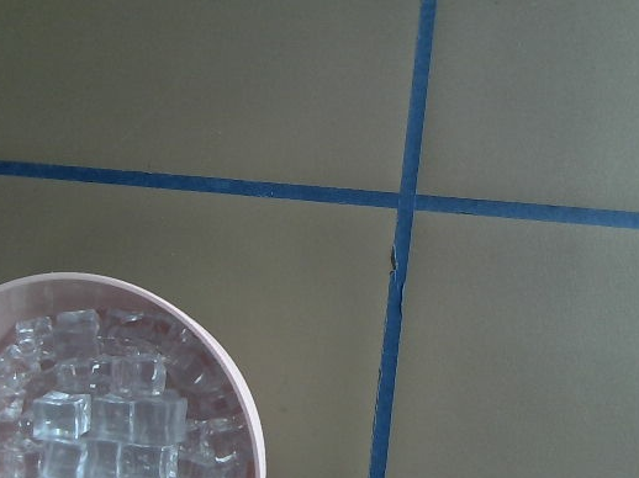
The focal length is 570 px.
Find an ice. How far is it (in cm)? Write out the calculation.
Location: (61, 414)
Edge pixels: (33, 415), (89, 415)
Span in pixels = 89 - 33 = 56 px
Physical span ≈ 3.1 cm
Depth = focal length · physical span / span in pixels = 570 · 3.1 / 56 = 31.6 cm
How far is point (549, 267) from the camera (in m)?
0.35
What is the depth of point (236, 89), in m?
0.38
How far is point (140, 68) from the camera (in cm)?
39.0
